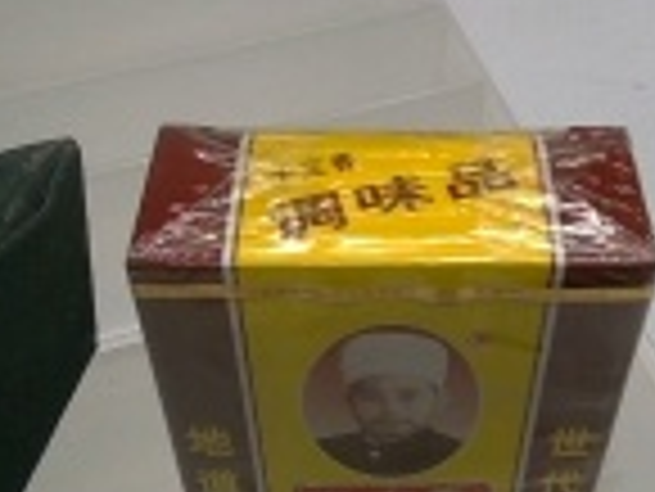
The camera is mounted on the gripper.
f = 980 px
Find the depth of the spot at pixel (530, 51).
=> about 31.2cm
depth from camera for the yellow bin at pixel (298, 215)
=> not in the image
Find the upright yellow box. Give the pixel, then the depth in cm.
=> (395, 372), 12.1cm
